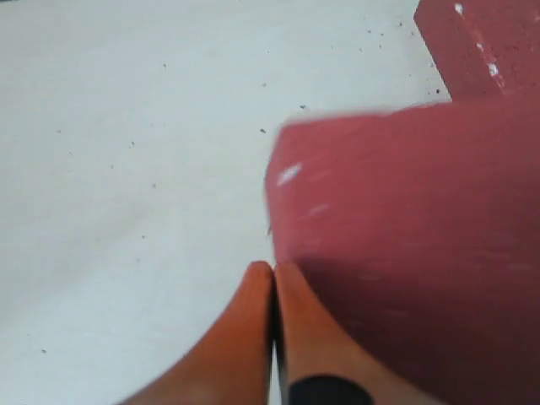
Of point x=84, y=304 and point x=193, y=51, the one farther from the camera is point x=193, y=51.
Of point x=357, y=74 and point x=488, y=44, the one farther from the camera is point x=357, y=74.
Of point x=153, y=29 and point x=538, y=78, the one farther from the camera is point x=153, y=29.
